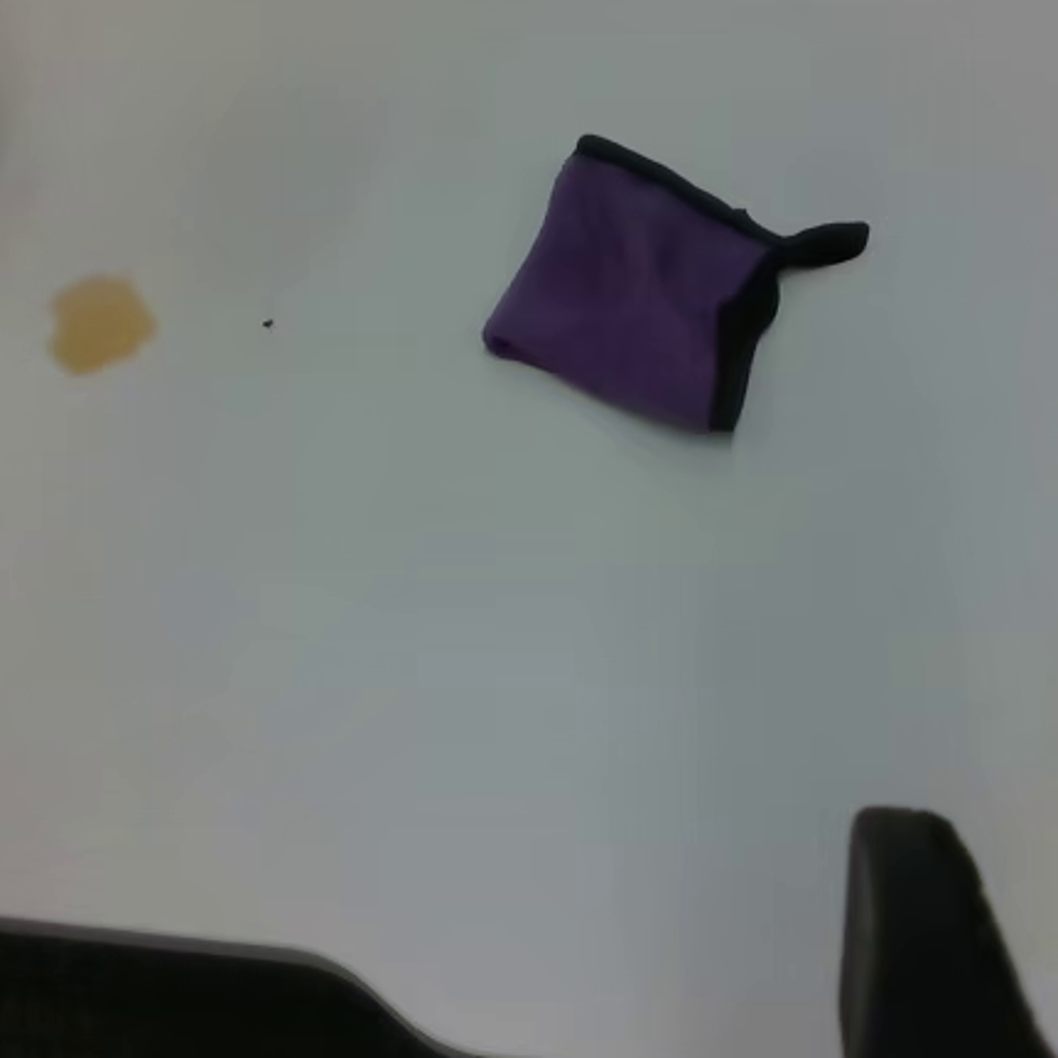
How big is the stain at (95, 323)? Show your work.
True span ≈ 4.0 cm
Edges: (52, 349), (141, 296)
Span in pixels = √((141 - 52)² + (349 - 296)²) = 104 px
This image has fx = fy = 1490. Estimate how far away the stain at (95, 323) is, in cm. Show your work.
Distance = focal length × true span / span in pixels = 1490 × 4.0 / 104 = 57.3 cm
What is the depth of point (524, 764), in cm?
50.5
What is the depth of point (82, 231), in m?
0.617
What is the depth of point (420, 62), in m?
0.670
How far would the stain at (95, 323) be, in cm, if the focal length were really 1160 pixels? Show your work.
Distance = focal length × true span / span in pixels = 1160 × 4.0 / 104 = 44.6 cm
